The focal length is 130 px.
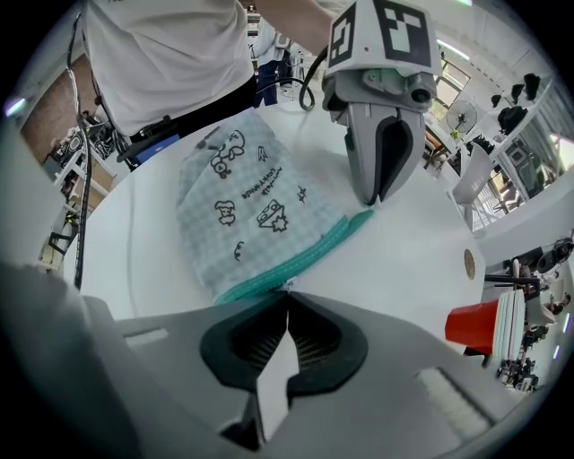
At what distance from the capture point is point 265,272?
99 mm

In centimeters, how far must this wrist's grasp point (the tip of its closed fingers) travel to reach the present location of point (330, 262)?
5.0

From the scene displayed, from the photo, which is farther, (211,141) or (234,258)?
(211,141)

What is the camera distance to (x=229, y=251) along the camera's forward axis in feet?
0.323

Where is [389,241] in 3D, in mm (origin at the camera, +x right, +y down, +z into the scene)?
(112, 16, 132)

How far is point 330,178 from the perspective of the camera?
0.516 feet

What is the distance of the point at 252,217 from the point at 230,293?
0.212ft

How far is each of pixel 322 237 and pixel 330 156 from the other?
0.420 ft

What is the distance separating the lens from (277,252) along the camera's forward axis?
0.334ft

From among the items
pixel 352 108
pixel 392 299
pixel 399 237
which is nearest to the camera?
pixel 352 108

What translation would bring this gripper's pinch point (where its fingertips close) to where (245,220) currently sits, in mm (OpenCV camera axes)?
(-33, -59, 9)

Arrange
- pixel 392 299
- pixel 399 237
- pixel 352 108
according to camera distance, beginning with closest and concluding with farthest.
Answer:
pixel 352 108 < pixel 392 299 < pixel 399 237

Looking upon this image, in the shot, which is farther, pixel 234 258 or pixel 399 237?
pixel 399 237

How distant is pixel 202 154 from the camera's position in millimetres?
113

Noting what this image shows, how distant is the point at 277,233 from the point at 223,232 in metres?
0.049

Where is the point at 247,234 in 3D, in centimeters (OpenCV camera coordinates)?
(-3.4, 0.6, 10.2)

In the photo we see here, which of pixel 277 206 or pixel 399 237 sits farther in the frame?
pixel 399 237

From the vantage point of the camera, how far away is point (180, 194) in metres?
0.106

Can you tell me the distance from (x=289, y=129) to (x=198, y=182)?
0.171 meters

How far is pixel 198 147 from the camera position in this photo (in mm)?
117

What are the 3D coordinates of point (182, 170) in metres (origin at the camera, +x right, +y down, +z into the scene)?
(-0.107, -0.056, 0.107)

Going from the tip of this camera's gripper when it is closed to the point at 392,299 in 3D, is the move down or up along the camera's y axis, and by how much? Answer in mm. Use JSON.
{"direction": "down", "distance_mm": 21}

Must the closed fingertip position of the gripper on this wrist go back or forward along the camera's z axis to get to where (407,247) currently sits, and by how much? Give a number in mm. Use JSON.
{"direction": "forward", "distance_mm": 24}

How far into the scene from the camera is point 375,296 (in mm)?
109

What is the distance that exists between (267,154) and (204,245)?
0.112 meters

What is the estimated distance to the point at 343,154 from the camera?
17.7 centimetres

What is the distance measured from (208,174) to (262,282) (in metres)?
0.100
